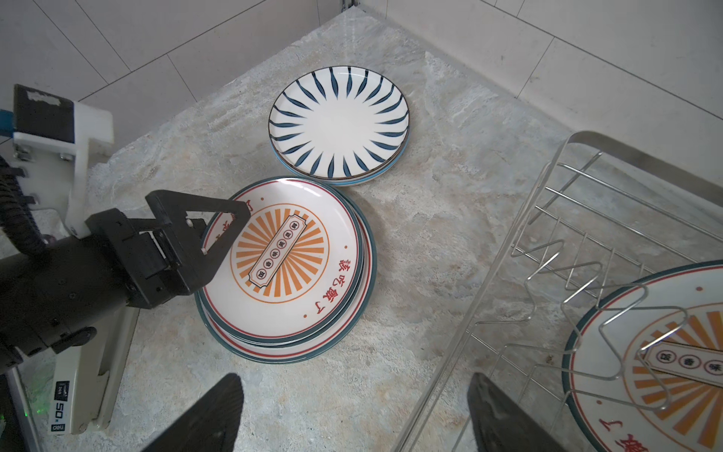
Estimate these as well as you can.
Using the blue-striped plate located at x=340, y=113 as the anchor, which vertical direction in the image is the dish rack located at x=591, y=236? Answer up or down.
Down

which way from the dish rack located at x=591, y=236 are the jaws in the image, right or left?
Left

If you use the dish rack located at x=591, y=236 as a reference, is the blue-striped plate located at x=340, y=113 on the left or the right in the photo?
Left

